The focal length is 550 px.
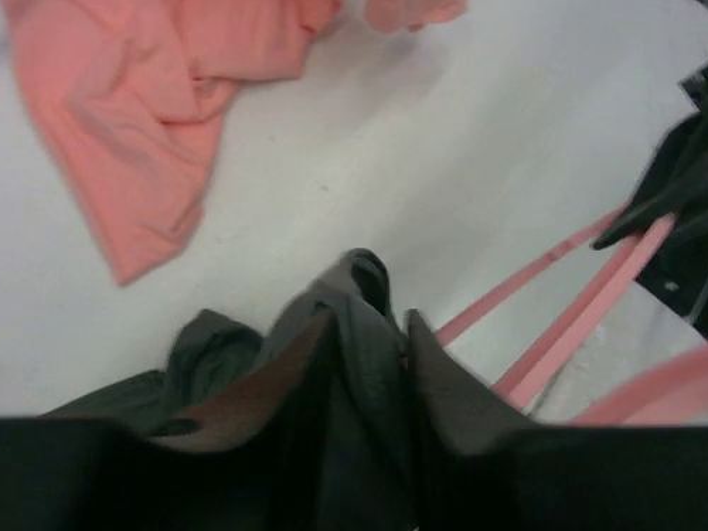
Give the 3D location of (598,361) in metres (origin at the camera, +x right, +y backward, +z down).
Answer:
(0.226, -0.496, 0.089)

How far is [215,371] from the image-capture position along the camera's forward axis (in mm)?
446

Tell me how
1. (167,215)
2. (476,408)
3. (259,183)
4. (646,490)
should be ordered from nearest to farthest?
1. (646,490)
2. (476,408)
3. (167,215)
4. (259,183)

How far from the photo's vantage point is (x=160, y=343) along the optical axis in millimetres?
458

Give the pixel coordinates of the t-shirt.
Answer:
(358,377)

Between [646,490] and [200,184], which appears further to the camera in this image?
[200,184]

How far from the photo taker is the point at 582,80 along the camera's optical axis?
1.845 ft

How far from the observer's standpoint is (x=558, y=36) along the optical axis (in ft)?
1.871

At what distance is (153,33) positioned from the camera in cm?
46.2

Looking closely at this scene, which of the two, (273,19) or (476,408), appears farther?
(273,19)

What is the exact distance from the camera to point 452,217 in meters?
0.512

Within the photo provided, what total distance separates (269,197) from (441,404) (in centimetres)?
43.0

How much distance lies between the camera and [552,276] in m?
0.512

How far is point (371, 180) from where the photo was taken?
1.671 feet

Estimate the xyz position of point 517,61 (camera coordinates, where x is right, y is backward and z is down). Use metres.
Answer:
(0.170, -0.557, -0.212)

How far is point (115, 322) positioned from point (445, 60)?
1.277 feet

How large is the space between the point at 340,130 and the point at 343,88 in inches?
1.74

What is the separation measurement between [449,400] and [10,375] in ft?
1.495
